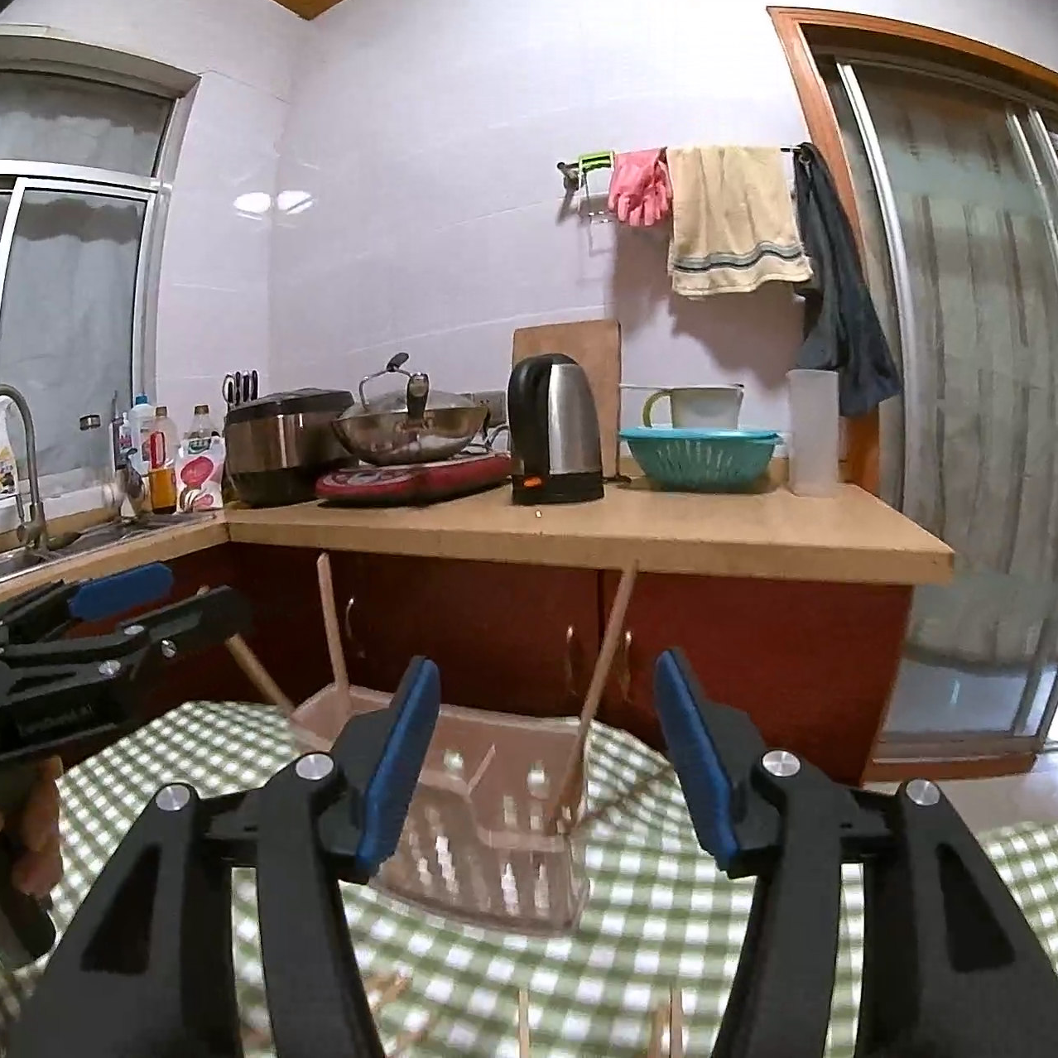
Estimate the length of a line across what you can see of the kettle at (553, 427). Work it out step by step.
Real size ~ 13.6 cm
Endpoints: (510, 430), (597, 425)
Size in pixels = sqrt((597 - 510)**2 + (430 - 425)**2) = 87 px
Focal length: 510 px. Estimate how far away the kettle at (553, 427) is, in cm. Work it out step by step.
Distance from the camera = focal length * real size / size in pixels = 510 * 13.6 / 87 = 79.7 cm
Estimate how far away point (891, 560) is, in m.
0.438
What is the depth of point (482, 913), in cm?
26.1
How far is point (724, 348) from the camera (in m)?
0.974
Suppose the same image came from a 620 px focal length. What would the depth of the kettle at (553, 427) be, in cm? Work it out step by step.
Distance from the camera = focal length * real size / size in pixels = 620 * 13.6 / 87 = 96.9 cm
